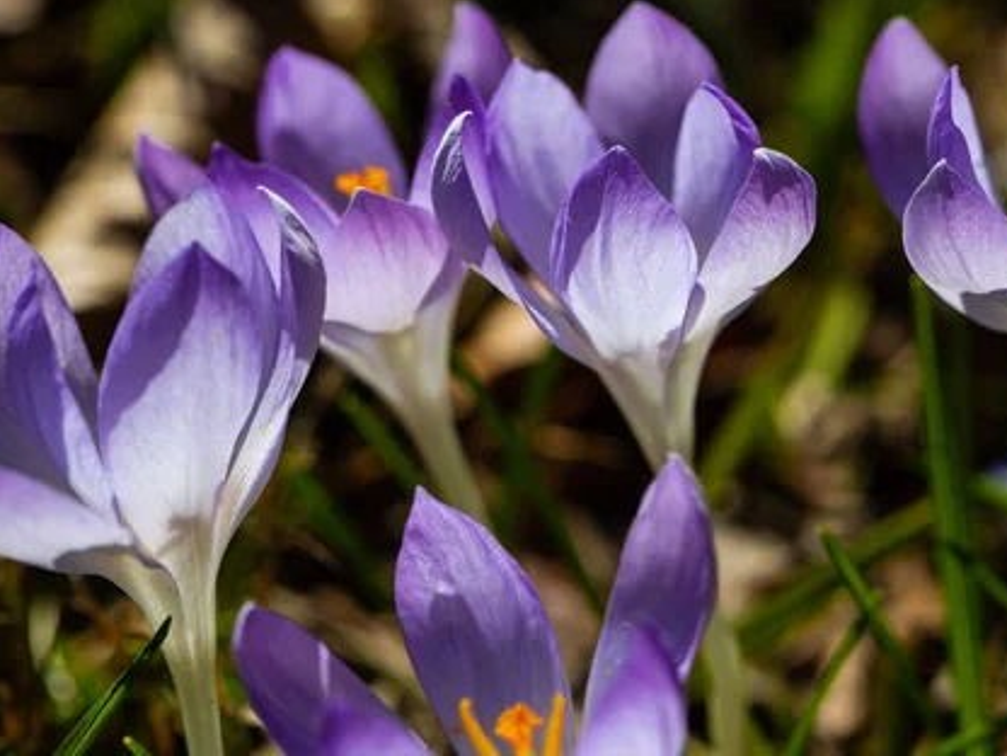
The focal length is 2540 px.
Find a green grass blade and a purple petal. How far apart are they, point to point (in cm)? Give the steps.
Green grass blade: pixel (950, 522), depth ≈ 33.4 cm
Purple petal: pixel (180, 396), depth ≈ 26.9 cm
Offset across the image ≈ 9.1 cm
Depth offset = 33.4 - 26.9 = 6.5 cm
Total distance = √(offset across the image² + depth offset²) = √(9.1² + 6.5²) = 11.2 cm
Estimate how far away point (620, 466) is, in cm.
46.9
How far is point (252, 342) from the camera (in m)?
0.270
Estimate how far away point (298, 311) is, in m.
0.278
